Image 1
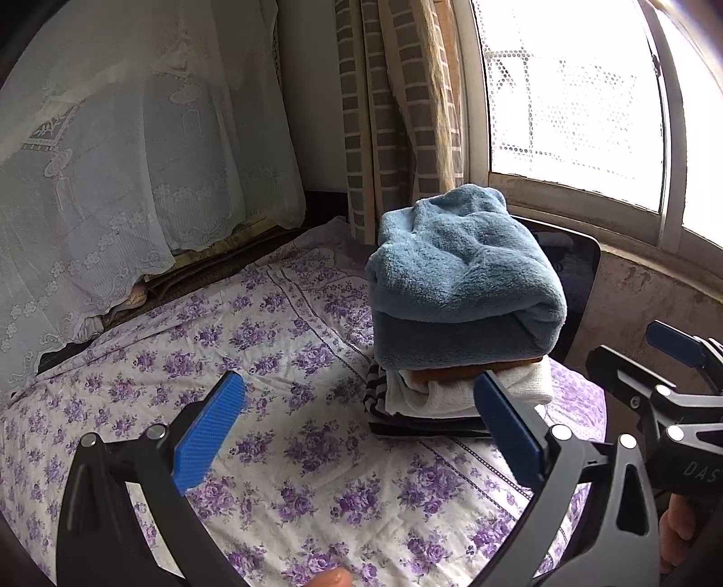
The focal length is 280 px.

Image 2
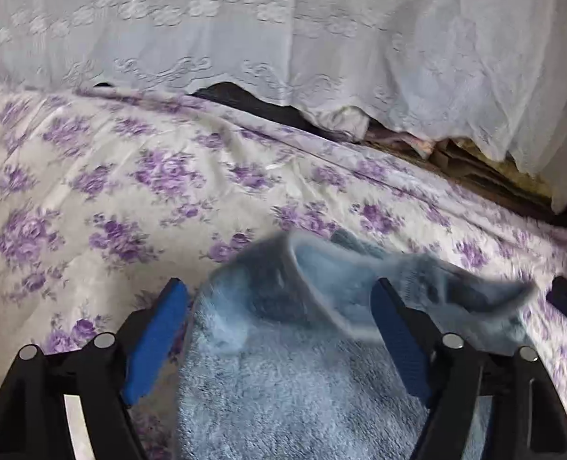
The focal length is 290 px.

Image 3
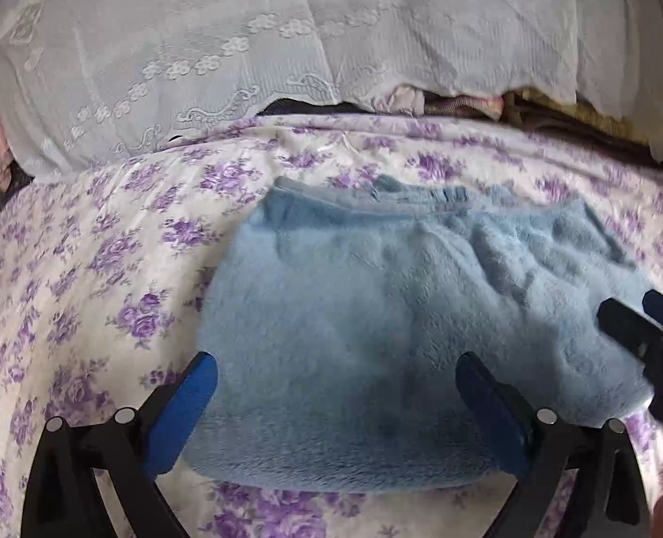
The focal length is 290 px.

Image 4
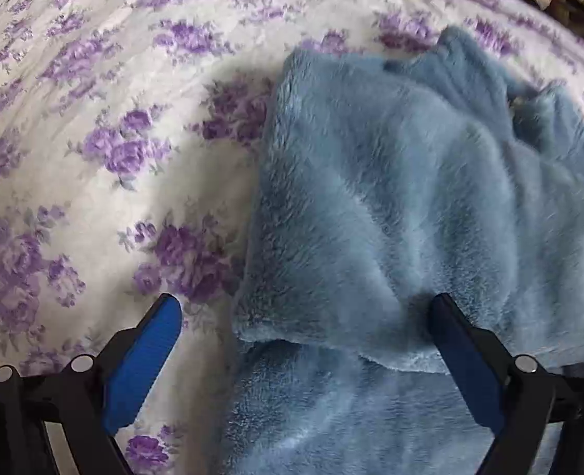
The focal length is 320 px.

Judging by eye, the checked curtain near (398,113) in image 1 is 44.6 cm from the camera.
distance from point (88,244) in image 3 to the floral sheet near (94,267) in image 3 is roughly 6.5 cm
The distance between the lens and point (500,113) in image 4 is 16.8 cm.
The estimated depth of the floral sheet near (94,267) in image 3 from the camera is 22.7 cm.
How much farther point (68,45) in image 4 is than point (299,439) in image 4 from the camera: 8.5 cm.
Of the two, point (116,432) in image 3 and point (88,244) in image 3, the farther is point (88,244) in image 3.
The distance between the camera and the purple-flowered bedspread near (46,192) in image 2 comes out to 20.5 cm.
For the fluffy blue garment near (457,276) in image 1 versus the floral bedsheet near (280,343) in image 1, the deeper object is the floral bedsheet.
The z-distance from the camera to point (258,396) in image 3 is 12.7 cm.
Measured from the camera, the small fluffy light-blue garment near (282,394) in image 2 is 14.6 cm away.
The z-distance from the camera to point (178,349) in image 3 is 17.6 cm.
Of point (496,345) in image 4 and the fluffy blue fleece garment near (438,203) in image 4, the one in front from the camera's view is point (496,345) in image 4.
